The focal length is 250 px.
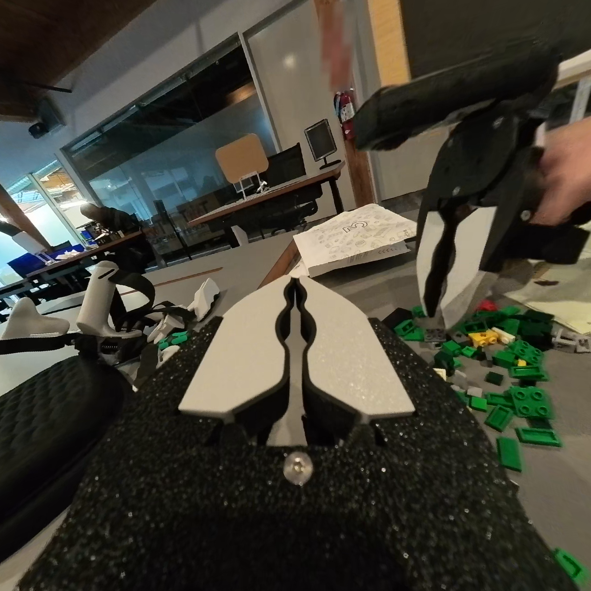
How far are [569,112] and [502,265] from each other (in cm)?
379.6

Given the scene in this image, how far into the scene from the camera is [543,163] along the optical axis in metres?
0.17

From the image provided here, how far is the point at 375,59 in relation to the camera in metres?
2.86

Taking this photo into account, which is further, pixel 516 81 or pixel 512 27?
pixel 512 27

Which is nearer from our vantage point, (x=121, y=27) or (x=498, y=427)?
(x=498, y=427)

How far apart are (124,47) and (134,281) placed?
16.198ft

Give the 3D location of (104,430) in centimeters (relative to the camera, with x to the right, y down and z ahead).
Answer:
(-14.5, 10.2, 18.8)

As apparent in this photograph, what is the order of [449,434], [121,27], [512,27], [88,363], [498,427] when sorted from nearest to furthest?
1. [449,434]
2. [498,427]
3. [88,363]
4. [512,27]
5. [121,27]

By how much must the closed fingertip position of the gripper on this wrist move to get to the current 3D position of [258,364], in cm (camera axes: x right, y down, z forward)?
(-1.2, 3.0, -6.7)

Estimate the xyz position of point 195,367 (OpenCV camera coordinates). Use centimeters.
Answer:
(-3.0, 2.2, 7.5)

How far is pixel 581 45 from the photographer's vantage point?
0.969 feet

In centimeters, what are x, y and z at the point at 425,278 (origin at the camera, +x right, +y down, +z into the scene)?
(11.4, -1.5, 21.8)

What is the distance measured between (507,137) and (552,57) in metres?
0.05

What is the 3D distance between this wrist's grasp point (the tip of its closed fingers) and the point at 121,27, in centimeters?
501.8

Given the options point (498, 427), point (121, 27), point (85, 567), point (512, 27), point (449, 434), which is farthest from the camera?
point (121, 27)

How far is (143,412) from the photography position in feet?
0.21

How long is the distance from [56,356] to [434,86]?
1.956ft

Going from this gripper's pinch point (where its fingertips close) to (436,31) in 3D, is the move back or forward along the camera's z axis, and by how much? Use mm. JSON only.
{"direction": "forward", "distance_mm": 188}

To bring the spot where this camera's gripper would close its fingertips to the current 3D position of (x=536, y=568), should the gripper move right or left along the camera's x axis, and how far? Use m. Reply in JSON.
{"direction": "right", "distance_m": 0.040}

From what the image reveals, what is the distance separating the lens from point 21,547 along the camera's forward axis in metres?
0.15

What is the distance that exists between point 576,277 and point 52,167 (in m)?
6.94

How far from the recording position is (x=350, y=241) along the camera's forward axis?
0.39 metres

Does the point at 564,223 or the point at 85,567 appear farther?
the point at 564,223

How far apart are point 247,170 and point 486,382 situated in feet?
6.35

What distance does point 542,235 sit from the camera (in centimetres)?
16.0

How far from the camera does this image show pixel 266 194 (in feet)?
5.59

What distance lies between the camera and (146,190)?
14.527 feet
